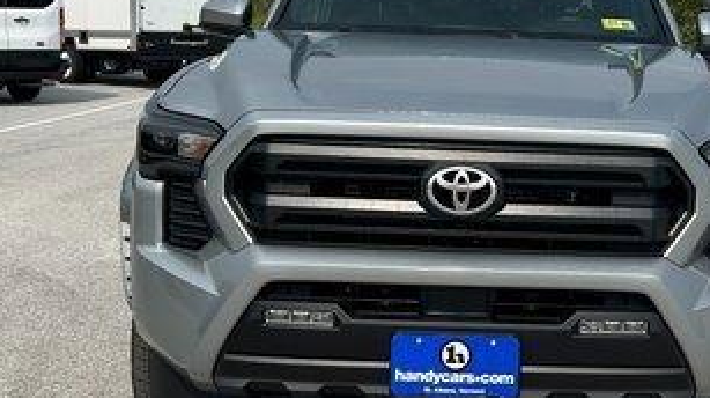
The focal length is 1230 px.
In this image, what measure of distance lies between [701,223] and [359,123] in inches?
36.3

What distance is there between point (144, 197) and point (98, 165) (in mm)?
8100

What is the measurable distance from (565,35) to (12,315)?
285 centimetres

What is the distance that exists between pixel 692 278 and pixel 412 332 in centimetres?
73

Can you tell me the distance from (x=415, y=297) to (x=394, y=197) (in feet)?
0.85

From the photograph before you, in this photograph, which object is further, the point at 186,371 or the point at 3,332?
the point at 3,332

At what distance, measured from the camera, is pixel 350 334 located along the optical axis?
10.3 ft

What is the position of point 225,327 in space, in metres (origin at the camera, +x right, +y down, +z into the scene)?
(-0.32, 0.32, 3.19)

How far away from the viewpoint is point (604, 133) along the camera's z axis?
122 inches

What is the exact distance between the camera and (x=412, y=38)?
14.3ft

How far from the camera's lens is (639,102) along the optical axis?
3338 millimetres

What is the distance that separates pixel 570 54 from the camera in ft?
13.4

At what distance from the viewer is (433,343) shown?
3.12 m

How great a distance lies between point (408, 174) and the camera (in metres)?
3.17

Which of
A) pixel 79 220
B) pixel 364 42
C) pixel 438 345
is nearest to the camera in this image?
pixel 438 345

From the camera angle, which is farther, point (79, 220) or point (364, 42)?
point (79, 220)

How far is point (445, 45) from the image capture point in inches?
164

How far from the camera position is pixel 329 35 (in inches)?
172

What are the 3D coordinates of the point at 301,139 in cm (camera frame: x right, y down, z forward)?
(-14, -15, 320)

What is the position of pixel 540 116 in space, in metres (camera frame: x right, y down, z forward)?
(0.48, -0.21, 3.16)

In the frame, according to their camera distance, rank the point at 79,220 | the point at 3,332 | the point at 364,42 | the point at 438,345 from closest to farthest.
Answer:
the point at 438,345
the point at 364,42
the point at 3,332
the point at 79,220

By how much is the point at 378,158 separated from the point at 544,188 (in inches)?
17.2

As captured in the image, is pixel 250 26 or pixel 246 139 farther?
pixel 250 26
